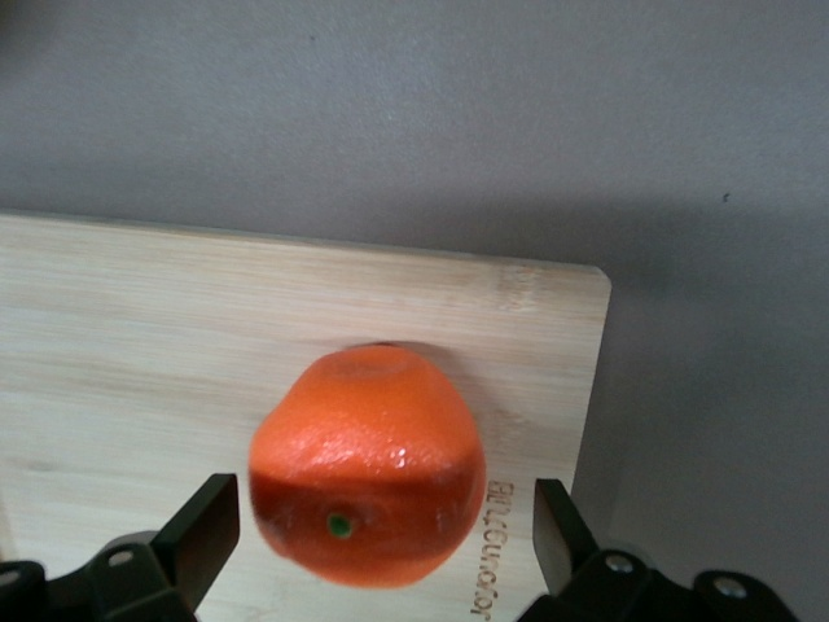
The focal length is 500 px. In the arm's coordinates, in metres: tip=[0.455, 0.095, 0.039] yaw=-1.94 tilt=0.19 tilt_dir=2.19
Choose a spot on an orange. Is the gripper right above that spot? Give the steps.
Orange: pixel (367, 465)
Where the gripper would land: (387, 506)
Error right in the image ~ -0.001 m
Error up in the image ~ 0.027 m
Image right, in the arm's axes = (cos(yaw), sin(yaw)) = (cos(-1.94), sin(-1.94)) = (-0.361, -0.933)
Image up, in the arm's axes = (-sin(yaw), cos(yaw)) = (0.933, -0.361)
Move = error right * image right + error up * image up = -0.001 * (-0.361, -0.933) + 0.027 * (0.933, -0.361) = (0.026, -0.009) m
New position = tip + move = (0.455, 0.095) + (0.026, -0.009) = (0.481, 0.086) m
Length of the move = sqrt(0.026**2 + (-0.009)**2) = 0.028 m
Lined up (within 0.02 m)? 0.028 >= 0.02, so no
